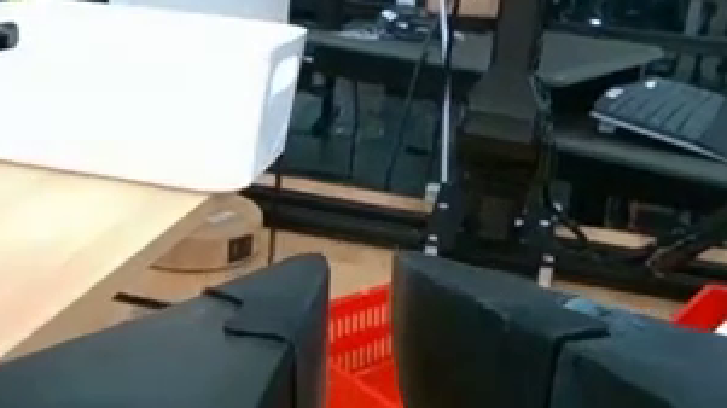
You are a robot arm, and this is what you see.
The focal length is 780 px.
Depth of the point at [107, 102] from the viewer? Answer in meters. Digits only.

0.423

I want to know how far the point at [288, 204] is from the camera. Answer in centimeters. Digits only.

92.7

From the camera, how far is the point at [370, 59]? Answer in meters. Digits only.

1.202

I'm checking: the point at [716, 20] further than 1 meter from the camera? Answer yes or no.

Yes

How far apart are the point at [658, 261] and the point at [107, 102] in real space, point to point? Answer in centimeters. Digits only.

52.7

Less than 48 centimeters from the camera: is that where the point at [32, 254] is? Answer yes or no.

Yes

